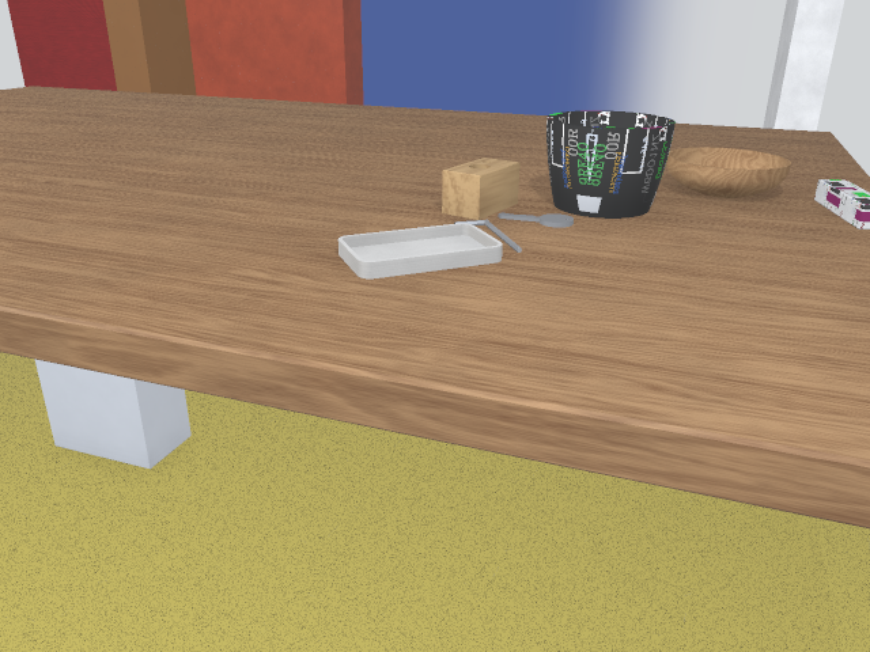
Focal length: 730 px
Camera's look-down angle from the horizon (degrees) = 24
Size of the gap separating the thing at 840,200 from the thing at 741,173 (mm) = 25
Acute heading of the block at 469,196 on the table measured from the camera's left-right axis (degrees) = 56
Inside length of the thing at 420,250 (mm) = 93
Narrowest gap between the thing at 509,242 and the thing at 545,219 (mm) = 18
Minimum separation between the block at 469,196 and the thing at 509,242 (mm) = 11
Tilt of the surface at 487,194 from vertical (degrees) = 0
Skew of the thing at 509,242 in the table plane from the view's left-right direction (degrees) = 75
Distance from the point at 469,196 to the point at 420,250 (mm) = 99
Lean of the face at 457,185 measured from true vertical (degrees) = 0
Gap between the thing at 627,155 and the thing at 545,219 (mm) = 16
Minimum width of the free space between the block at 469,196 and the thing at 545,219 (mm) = 8
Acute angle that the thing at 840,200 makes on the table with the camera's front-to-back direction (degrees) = 5
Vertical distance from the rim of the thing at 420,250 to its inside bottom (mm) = 8
